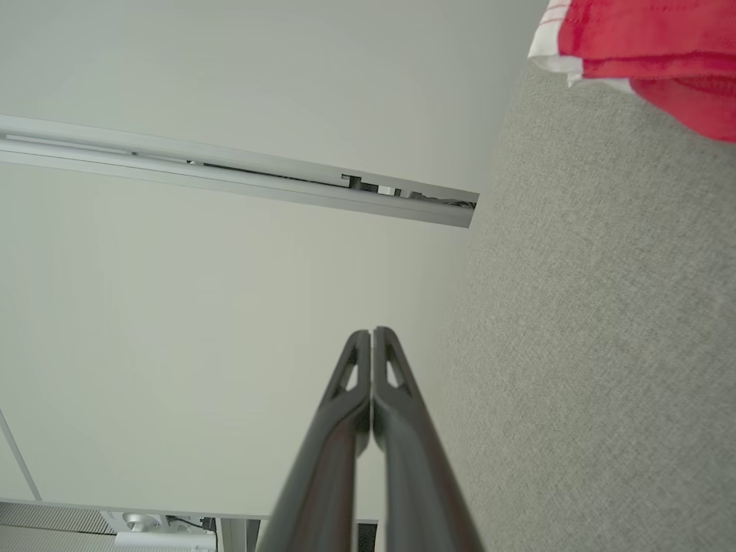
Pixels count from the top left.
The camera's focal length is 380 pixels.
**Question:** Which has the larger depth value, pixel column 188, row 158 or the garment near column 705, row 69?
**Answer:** pixel column 188, row 158

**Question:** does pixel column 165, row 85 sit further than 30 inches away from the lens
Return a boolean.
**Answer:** false

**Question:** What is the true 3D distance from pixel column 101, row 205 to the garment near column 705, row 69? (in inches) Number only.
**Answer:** 30.7

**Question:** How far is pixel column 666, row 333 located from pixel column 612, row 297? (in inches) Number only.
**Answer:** 1.3

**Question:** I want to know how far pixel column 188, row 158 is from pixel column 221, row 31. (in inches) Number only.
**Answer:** 7.6

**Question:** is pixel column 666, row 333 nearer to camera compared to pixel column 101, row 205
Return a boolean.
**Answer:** true

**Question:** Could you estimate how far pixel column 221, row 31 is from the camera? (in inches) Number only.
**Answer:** 22.6

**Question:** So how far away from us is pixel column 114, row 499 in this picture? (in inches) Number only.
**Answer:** 36.3

